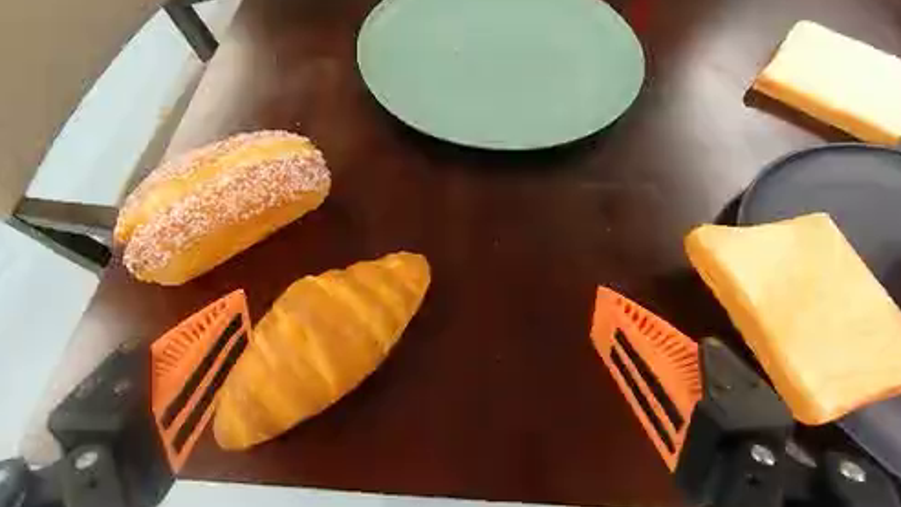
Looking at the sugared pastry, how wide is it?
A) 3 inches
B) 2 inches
A)
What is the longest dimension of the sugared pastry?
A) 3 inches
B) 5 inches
B)
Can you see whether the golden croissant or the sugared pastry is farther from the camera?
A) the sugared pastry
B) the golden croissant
A)
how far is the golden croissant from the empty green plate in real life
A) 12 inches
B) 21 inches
A)
